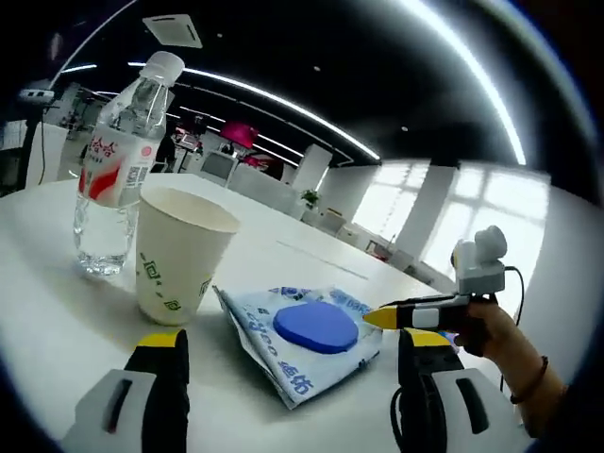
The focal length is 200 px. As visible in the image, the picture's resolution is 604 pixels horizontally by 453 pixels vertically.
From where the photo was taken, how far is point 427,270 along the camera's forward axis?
93.51 inches

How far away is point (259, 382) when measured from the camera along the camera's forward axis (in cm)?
10.8

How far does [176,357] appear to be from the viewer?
65 mm

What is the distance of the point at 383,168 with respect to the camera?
172.03 inches

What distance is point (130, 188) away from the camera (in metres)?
0.097

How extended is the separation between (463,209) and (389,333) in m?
2.929

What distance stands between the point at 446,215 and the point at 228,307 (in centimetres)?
321.2

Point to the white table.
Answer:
(56, 329)

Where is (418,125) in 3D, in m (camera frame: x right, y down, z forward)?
(1.945, -1.858, 2.383)

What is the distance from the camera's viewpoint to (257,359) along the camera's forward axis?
107 mm

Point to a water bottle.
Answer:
[113, 179]

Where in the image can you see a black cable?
[394,423]

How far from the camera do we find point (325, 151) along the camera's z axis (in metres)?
5.642

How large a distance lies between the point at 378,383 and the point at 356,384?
0.031 m

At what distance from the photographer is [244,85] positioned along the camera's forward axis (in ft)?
10.107

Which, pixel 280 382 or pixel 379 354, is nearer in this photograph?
pixel 280 382

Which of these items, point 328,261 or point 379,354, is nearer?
point 379,354

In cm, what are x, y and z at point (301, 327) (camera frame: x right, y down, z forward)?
(0.3, 7.8, 16.6)

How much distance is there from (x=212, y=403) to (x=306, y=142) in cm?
628.6

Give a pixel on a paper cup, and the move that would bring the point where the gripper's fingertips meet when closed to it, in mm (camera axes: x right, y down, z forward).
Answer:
(179, 255), offset (-60, -43, -31)

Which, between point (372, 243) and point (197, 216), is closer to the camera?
point (197, 216)

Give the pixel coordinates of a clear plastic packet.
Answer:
(307, 335)
